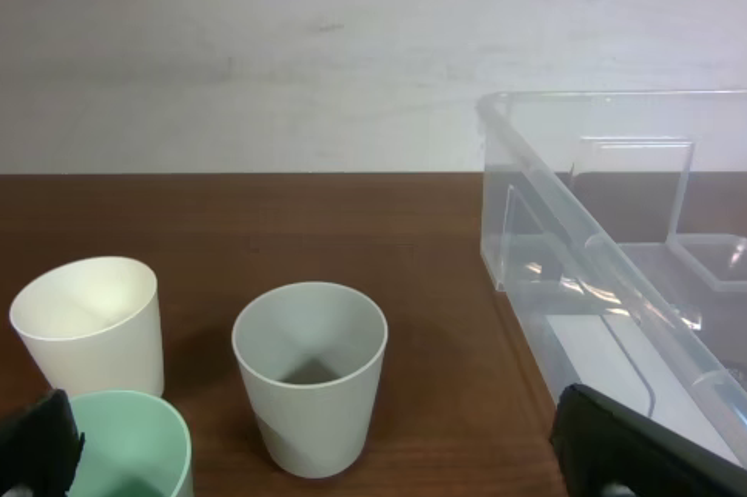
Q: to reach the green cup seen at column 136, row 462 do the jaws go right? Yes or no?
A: No.
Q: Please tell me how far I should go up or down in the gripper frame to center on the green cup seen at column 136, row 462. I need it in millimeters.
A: Down 125 millimeters.
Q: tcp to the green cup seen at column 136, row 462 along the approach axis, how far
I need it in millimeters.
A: About 92 millimeters.
